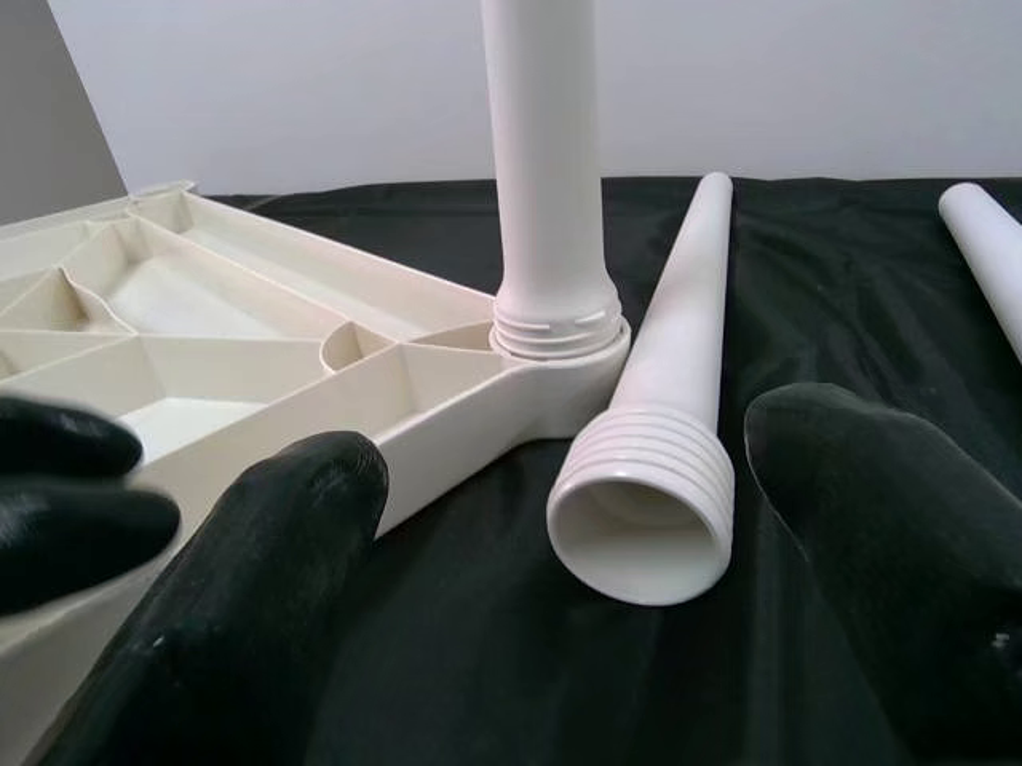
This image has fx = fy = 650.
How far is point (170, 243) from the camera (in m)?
0.454
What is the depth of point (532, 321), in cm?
22.8
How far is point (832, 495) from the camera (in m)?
0.077
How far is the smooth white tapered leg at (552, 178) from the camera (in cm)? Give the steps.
Actual span ≈ 3.5 cm
Endpoints: (497, 180), (599, 177)
Span in pixels = sqrt((599 - 497)^2 + (180 - 177)^2) = 102 px
Depth = focal length * actual span / span in pixels = 650 * 3.5 / 102 = 22.3 cm
